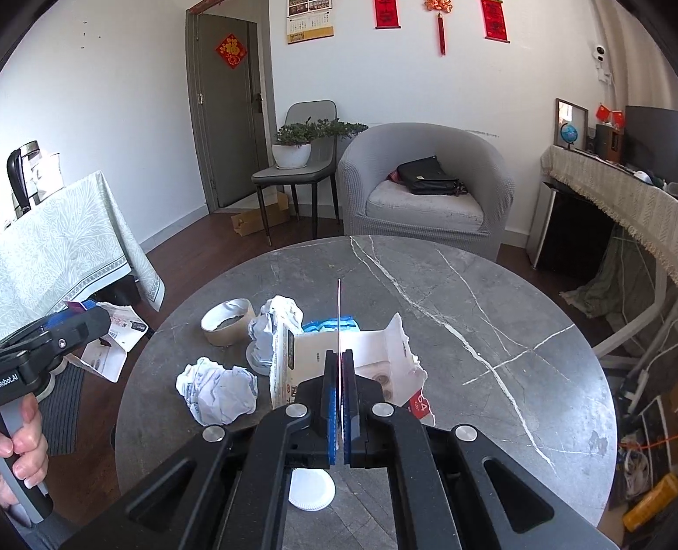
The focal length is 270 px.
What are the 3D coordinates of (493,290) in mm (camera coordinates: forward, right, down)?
(283, 185, 17)

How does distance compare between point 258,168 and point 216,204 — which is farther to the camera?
point 258,168

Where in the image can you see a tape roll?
(228, 321)

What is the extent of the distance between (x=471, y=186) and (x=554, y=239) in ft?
1.914

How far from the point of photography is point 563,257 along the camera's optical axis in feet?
3.602

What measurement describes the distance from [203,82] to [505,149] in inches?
93.84

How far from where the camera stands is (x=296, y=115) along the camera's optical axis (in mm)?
1461

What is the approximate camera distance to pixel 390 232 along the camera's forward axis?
3.486ft

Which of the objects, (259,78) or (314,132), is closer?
(314,132)

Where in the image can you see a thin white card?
[339,316]

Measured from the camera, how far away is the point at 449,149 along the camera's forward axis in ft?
3.954

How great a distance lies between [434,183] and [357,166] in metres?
0.378

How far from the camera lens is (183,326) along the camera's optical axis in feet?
0.851

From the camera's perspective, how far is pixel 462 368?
20.0 centimetres

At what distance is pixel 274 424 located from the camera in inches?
2.68

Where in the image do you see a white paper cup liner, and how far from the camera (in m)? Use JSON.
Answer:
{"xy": [312, 491], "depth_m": 0.119}

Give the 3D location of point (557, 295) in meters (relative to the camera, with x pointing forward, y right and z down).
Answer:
(1.026, 1.110, 0.090)

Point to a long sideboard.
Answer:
(624, 198)

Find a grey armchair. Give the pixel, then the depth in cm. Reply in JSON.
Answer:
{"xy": [427, 190], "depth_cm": 109.2}

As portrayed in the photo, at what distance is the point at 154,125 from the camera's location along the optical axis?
1.475 meters

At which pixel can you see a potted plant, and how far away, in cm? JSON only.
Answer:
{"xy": [296, 146], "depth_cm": 128.7}

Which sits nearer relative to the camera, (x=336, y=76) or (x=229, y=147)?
(x=336, y=76)

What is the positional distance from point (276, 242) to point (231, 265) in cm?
32.1
